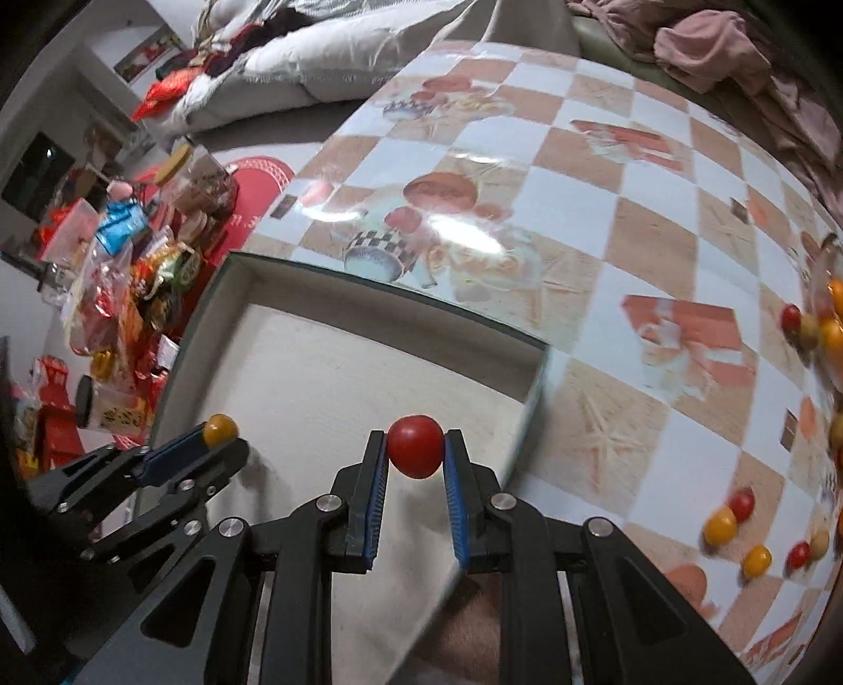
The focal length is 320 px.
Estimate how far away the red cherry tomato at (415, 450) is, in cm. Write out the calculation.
Actual size ~ 2.4 cm
Endpoints: (415, 414), (415, 479)
Size in pixels = 479 - 414 = 65 px
Distance = focal length * actual size / size in pixels = 320 * 2.4 / 65 = 11.8 cm
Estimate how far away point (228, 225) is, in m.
0.560
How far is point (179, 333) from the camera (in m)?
0.436
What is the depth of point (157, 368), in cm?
42.5
